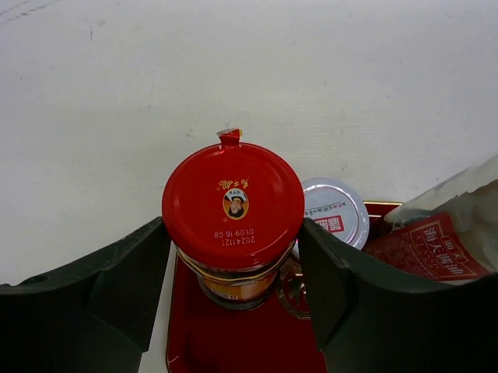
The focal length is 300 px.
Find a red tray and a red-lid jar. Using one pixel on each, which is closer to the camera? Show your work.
Red tray: at (268, 338), depth: about 26.7 cm
Red-lid jar: at (234, 197), depth: about 13.9 cm
Comparison: 13.9 < 26.7
Answer: red-lid jar
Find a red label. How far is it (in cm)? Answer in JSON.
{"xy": [426, 249], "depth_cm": 17.1}
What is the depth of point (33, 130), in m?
0.332
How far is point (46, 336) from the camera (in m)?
0.058
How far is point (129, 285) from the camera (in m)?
0.097
